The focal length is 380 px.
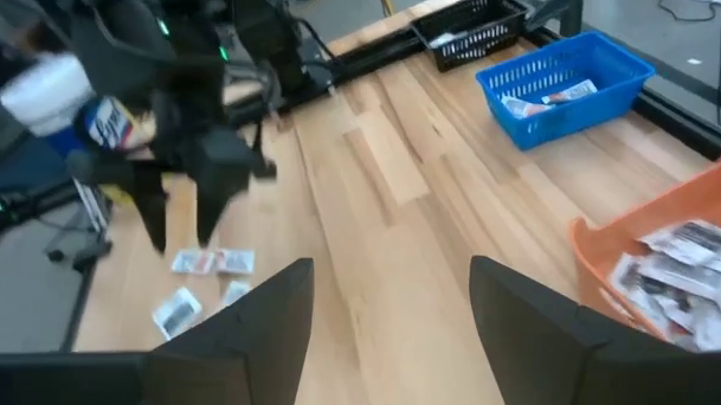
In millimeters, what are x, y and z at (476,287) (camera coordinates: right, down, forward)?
(30, 22, 100)

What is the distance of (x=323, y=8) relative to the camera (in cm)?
333.7

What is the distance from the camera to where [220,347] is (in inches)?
2.26

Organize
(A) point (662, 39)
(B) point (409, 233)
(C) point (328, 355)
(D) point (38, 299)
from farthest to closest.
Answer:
(A) point (662, 39) → (D) point (38, 299) → (B) point (409, 233) → (C) point (328, 355)

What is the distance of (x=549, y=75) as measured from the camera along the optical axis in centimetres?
49.4

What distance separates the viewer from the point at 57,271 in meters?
0.57

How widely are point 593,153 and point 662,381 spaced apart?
1.445 ft

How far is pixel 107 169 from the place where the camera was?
29.2 centimetres

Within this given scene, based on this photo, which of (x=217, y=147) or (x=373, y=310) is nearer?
(x=217, y=147)

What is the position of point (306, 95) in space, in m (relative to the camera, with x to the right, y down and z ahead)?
(-0.092, -0.182, 0.652)

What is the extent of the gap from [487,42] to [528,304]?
0.59 meters

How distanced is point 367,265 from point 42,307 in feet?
1.55

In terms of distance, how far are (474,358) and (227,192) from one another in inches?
10.28

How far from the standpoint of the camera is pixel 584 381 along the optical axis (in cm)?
6.0

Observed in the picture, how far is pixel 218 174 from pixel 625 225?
0.34 metres

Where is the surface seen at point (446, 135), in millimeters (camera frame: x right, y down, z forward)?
(114, -88, 508)

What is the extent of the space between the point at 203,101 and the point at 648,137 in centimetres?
45.5

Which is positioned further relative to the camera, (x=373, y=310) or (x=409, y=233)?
(x=409, y=233)

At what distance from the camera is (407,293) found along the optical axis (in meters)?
0.38

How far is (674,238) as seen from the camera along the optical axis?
0.32 m

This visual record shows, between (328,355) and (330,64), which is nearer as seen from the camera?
(328,355)

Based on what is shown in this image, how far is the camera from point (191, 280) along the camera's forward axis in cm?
47.2

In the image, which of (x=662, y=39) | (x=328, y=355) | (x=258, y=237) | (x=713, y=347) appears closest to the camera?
(x=713, y=347)
